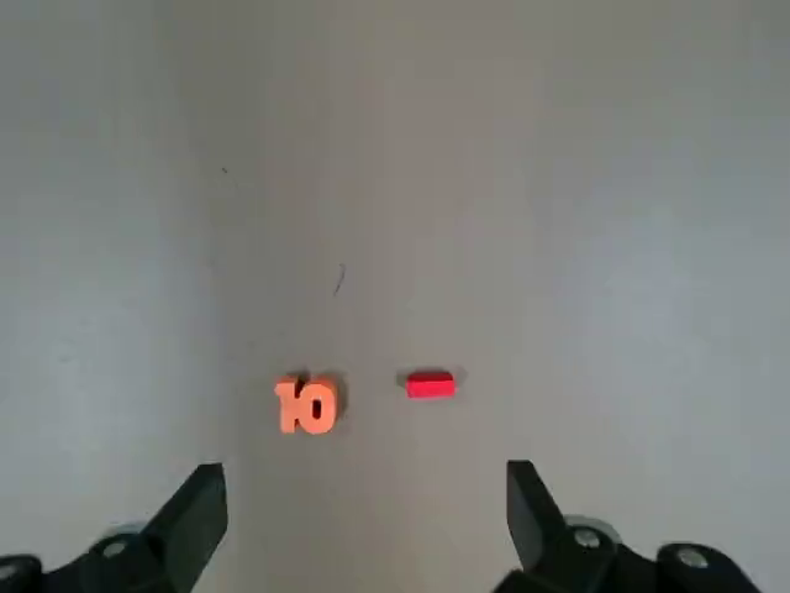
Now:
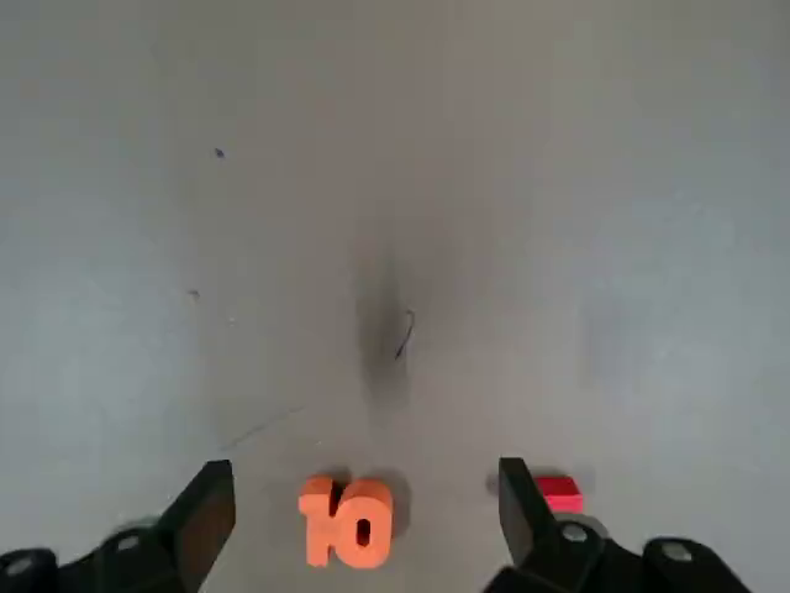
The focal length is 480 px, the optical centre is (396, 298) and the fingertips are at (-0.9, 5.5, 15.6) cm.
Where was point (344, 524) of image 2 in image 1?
[304, 403]
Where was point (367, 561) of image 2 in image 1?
[319, 428]
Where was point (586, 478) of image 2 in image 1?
[461, 375]
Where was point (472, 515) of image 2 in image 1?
[389, 400]
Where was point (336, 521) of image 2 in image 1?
[299, 401]
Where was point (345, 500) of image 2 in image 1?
[305, 387]
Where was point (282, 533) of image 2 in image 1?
[264, 413]
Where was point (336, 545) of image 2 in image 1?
[299, 418]
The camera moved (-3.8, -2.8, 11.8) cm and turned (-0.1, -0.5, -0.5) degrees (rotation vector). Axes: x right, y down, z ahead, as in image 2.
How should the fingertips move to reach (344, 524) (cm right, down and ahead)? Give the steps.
Same point in image 1: (304, 403)
Lens distortion: small
Without the rotation = (304, 403) rotated by (0.1, 0.5, 0.5) degrees = (307, 401)
Disparity in y = 401 - 524 = -123 px
Pixels from centre = 401 - 298 = 103 px
Depth = (focal length * move down - pixels from centre * move ahead) / disparity = (480 * (-2.8) - 103 * 11.8) / (-123) = (-1344 - 1215.4) / (-123) = -2559.4 / (-123) = 20.8 cm
Right of the camera = (x - centre x) * depth / focal length = (344 - 396) * 20.8 / 480 = -2.3 cm
Down from the camera = (y - centre y) * depth / focal length = (524 - 298) * 20.8 / 480 = 9.8 cm
From the fingertips = (right, down, depth) - fingertips = (-2.3, 9.8, 20.8) - (-0.9, 5.5, 15.6) = (-1.4, 4.3, 5.2) cm
Between the fingers? no
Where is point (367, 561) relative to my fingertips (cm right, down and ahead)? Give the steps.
Same point in image 1: (319, 428)
Lens distortion: small
Without the rotation = (319, 428) rotated by (0.1, 0.5, 0.5) degrees = (322, 426)
Disparity in y = 426 - 561 = -135 px
Pixels from centre = 426 - 298 = 128 px
Depth = (focal length * move down - pixels from centre * move ahead) / disparity = (480 * (-2.8) - 128 * 11.8) / (-135) = (-1344 - 1510.4) / (-135) = -2854.4 / (-135) = 21.1 cm
Right of the camera = (x - centre x) * depth / focal length = (367 - 396) * 21.1 / 480 = -1.3 cm
Down from the camera = (y - centre y) * depth / focal length = (561 - 298) * 21.1 / 480 = 11.6 cm
From the fingertips = (right, down, depth) - fingertips = (-1.3, 11.6, 21.1) - (-0.9, 5.5, 15.6) = (-0.4, 6.1, 5.5) cm
Between the fingers? no
